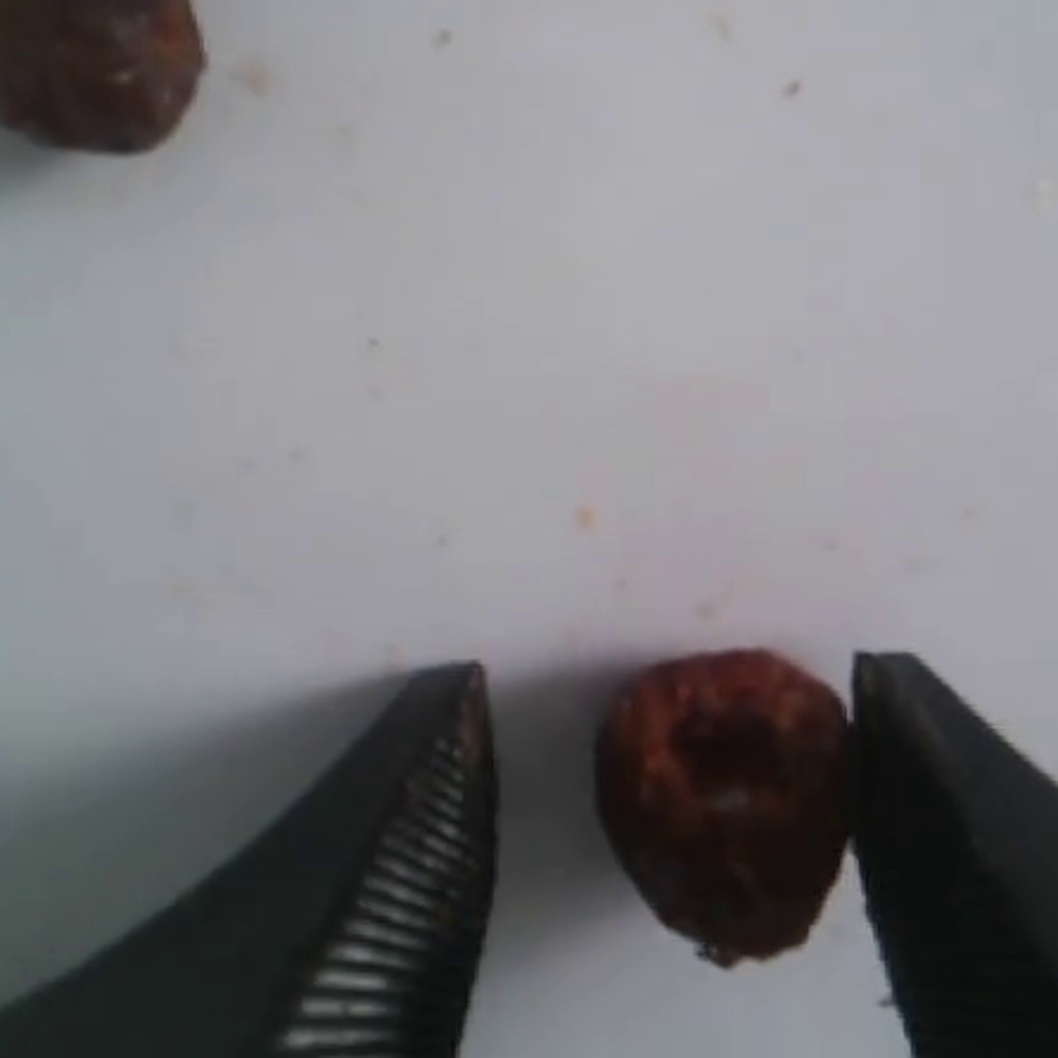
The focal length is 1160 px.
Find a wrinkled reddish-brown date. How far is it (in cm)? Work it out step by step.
Pixel: (727, 750)
Endpoints: (724, 653), (724, 964)
Span in pixels = 964 - 653 = 311 px
Physical span ≈ 2.8 cm
Distance = focal length · physical span / span in pixels = 1160 · 2.8 / 311 = 10.4 cm
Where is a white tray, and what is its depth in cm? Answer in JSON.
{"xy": [589, 297], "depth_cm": 11.3}
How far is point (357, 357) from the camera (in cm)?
11.1
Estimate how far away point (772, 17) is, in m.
0.108
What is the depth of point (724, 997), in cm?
13.9
